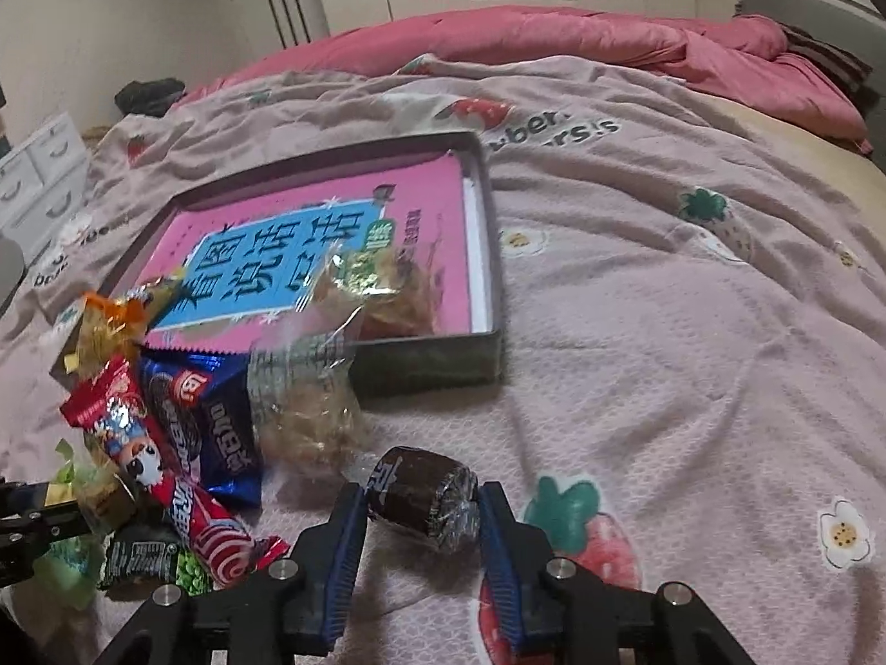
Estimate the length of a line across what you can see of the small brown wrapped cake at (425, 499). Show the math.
Actual size ≈ 2.6 cm
Edge pixels: (410, 533), (446, 457)
Size in the image = √((446 - 410)² + (533 - 457)²) = 84 px
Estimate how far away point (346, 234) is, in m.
0.25
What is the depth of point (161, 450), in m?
0.13
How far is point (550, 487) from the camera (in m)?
0.11
